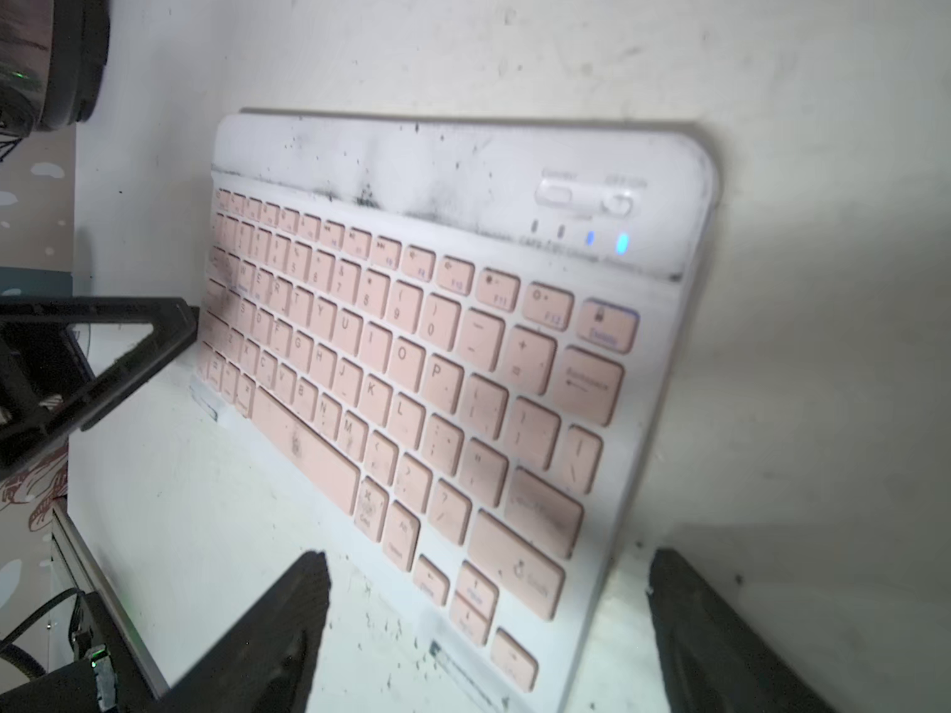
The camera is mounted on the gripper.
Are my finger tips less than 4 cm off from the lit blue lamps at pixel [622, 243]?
Nope
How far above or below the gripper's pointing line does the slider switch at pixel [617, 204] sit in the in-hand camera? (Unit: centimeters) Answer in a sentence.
In the wrist camera image, the vertical offset of the slider switch at pixel [617, 204] from the gripper's pointing line is 6.8 cm up.
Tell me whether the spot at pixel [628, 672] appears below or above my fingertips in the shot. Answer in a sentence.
The spot at pixel [628, 672] appears below the fingertips in the shot.
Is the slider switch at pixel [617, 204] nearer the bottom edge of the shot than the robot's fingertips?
Nope.
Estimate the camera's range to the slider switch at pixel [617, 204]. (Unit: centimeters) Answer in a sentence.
From where the picture was taken, the slider switch at pixel [617, 204] is about 10.2 cm away.
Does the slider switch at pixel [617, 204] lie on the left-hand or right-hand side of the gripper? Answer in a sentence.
To center on the slider switch at pixel [617, 204], the arm must translate right.
